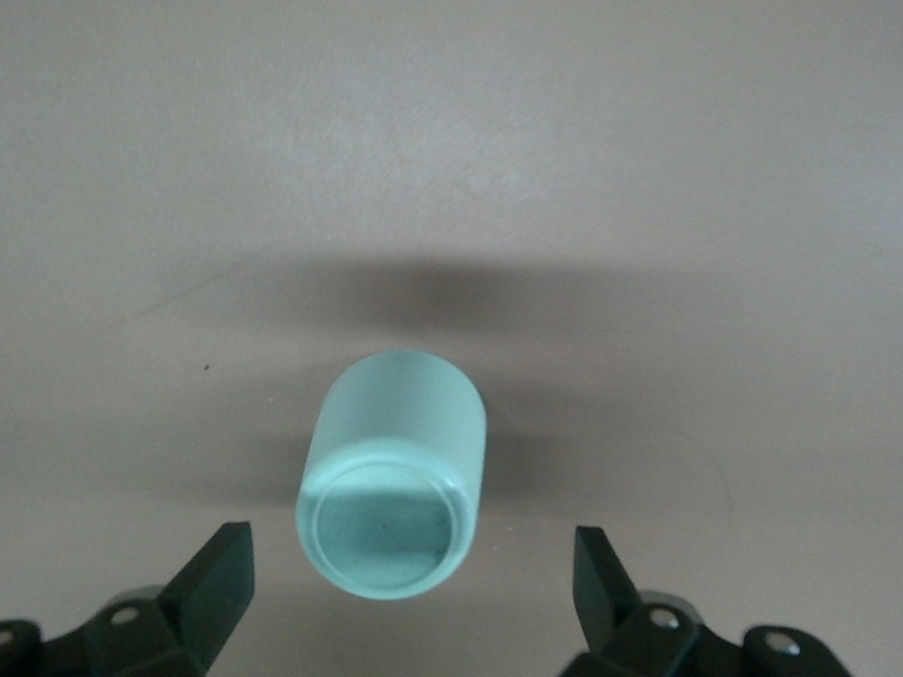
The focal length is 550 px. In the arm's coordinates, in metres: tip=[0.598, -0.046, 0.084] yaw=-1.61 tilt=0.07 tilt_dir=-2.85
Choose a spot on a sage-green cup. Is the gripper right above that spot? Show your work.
Sage-green cup: pixel (395, 473)
Where the gripper would land: (419, 524)
Offset right in the picture ≈ -0.007 m
Offset up in the picture ≈ 0.018 m
Picture right, in the arm's axes = (cos(yaw), sin(yaw)) = (cos(-1.61), sin(-1.61)) = (-0.039, -0.999)
Picture up, in the arm's axes = (-sin(yaw), cos(yaw)) = (0.999, -0.039)
Move = offset right × picture right + offset up × picture up = -0.007 × (-0.039, -0.999) + 0.018 × (0.999, -0.039) = (0.018, 0.006) m
Goal = tip + move = (0.598, -0.046) + (0.018, 0.006) = (0.616, -0.040) m
Distance to move = √(0.018² + 0.006²) = 0.019 m
Lined up (within 0.02 m)? 0.019 < 0.02, so yes
